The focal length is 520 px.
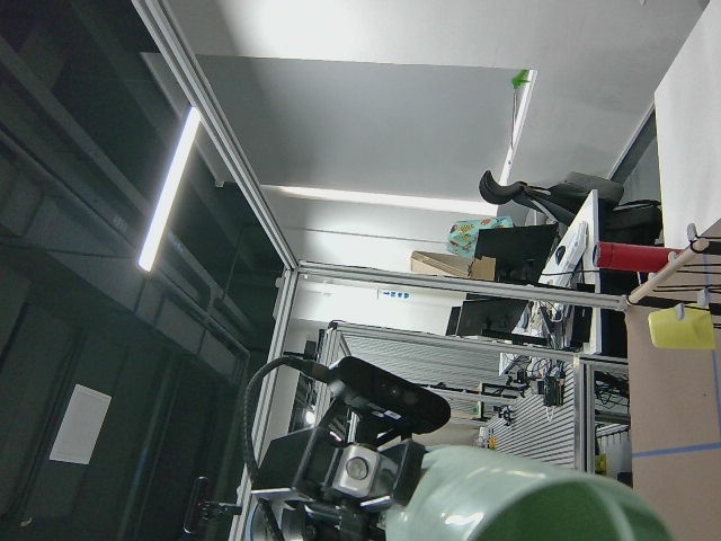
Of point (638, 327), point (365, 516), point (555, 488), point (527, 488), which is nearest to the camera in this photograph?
point (527, 488)

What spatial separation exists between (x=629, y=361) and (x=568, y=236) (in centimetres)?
121.6

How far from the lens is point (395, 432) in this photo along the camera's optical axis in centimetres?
36.7

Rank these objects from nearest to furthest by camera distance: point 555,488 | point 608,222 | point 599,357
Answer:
point 555,488, point 599,357, point 608,222

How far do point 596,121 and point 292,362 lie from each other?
3688 mm

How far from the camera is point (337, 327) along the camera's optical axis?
208.4 centimetres

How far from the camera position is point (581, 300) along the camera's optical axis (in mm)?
1378

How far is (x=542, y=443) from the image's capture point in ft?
7.431

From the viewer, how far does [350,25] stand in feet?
10.060

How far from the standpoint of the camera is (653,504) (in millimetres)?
1116

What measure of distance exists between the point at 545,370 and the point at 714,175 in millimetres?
1268

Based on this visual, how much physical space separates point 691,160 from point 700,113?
11.7 centimetres

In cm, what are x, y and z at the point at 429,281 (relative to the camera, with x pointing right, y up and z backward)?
(19.2, -3.5, -145.0)

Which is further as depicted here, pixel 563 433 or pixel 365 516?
pixel 563 433

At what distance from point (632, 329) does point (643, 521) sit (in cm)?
130.7

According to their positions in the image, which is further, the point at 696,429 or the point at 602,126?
the point at 602,126

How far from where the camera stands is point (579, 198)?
2.586 metres

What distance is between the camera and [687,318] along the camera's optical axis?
0.789 m

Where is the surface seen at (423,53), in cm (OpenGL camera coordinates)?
(38.1, 131.6, -318.1)

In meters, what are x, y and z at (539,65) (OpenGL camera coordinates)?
(1.082, 1.230, -3.151)

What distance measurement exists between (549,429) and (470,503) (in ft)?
7.311

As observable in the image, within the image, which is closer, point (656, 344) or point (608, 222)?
point (656, 344)

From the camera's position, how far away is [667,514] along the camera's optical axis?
3.462 feet
